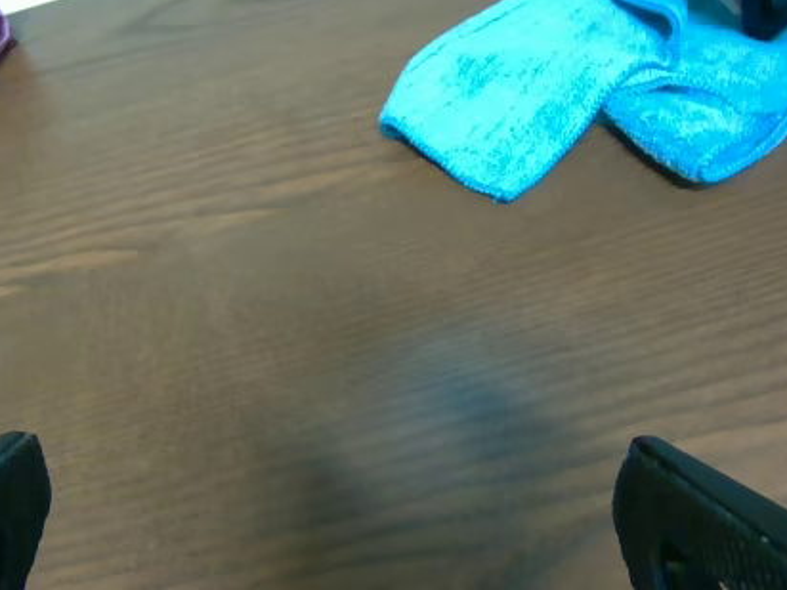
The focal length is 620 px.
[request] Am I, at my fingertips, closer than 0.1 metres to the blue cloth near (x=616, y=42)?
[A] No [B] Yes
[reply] A
